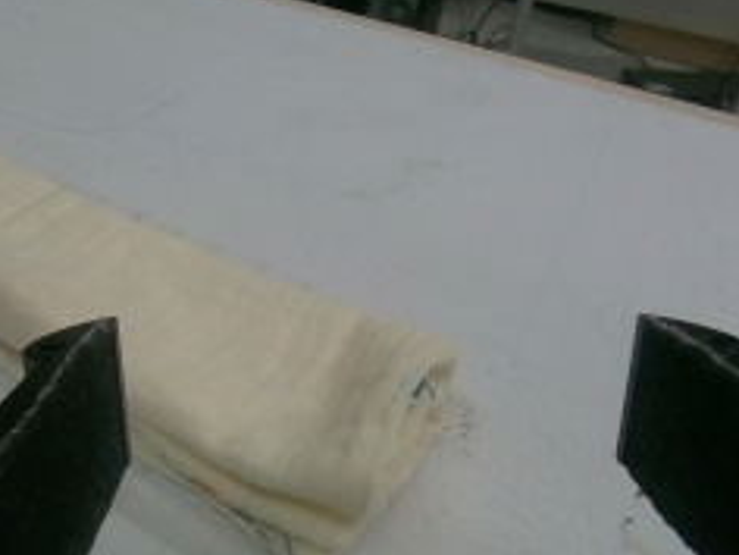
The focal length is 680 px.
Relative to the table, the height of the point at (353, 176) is 0 mm.
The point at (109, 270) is 21 mm above the table.
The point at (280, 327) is 17 mm above the table.
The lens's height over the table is 157 mm.
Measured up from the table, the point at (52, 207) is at 21 mm.
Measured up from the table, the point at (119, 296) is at 22 mm.
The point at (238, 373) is 18 mm above the table.
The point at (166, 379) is 23 mm above the table.
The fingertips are 77 mm off the table.
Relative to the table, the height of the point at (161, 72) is 0 mm.
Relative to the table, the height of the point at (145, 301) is 21 mm.
